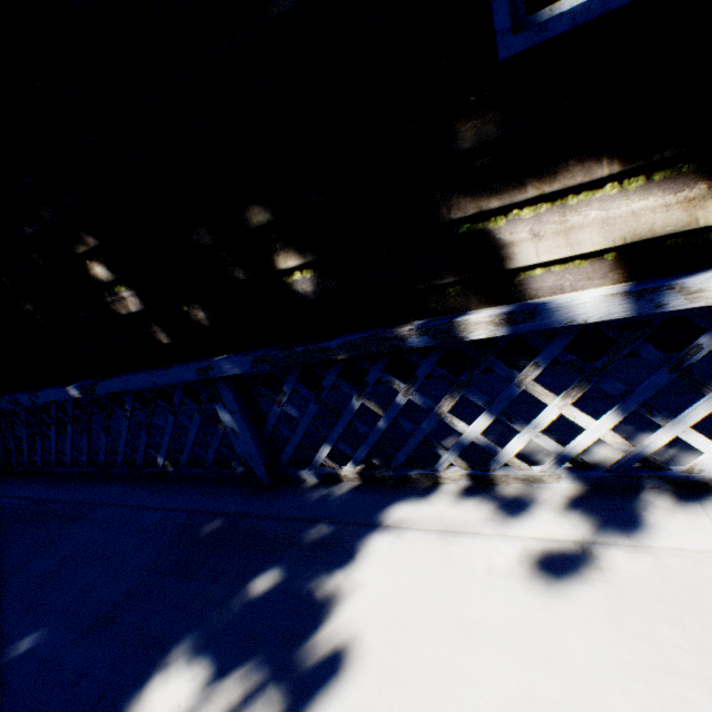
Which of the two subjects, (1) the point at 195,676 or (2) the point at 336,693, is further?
(1) the point at 195,676

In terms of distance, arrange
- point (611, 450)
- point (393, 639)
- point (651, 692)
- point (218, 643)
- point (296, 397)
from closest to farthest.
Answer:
point (651, 692) → point (393, 639) → point (218, 643) → point (611, 450) → point (296, 397)

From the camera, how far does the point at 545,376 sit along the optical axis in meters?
3.03

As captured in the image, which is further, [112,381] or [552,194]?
[112,381]

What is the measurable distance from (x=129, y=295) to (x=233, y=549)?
1.79m

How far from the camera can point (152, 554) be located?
2348 millimetres

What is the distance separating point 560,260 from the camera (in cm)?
145

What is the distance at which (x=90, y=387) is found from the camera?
2.81 m

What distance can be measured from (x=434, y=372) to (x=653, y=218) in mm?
1096

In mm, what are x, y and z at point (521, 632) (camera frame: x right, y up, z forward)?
(624, -1044, 1345)

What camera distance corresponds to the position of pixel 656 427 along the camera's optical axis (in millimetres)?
2117

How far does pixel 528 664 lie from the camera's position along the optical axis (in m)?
1.25

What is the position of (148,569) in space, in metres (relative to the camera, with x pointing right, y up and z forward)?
(-1.30, -1.34, 2.23)

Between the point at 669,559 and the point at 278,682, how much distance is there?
5.40 feet

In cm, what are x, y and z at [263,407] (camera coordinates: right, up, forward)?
(-110, -61, 420)

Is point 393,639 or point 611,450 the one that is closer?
point 393,639

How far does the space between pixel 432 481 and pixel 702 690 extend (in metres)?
1.30

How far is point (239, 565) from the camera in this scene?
205cm

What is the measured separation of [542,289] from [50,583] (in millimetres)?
3458

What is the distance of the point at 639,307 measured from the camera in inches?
52.3

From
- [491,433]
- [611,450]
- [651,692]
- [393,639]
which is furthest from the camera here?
[491,433]

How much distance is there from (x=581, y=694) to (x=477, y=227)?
5.52 ft

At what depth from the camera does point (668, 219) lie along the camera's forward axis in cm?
128
